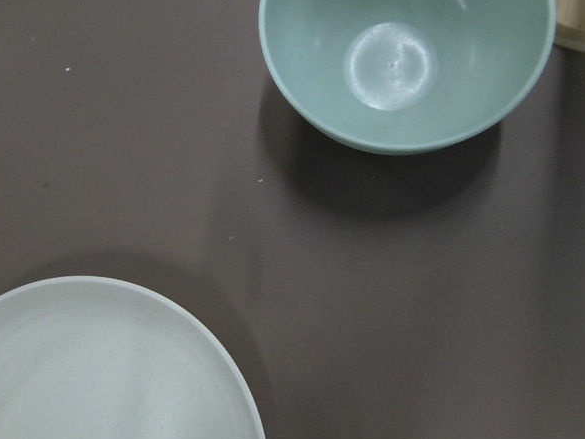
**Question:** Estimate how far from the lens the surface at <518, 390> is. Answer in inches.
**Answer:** 9.0 inches

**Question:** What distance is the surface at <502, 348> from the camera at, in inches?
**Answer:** 9.2 inches

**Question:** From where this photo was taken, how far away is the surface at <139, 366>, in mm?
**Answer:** 250 millimeters

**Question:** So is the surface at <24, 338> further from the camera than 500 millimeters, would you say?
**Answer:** no

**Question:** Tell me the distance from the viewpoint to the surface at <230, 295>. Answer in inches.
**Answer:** 10.0 inches

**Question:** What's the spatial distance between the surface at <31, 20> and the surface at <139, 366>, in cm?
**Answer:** 22.9 centimeters

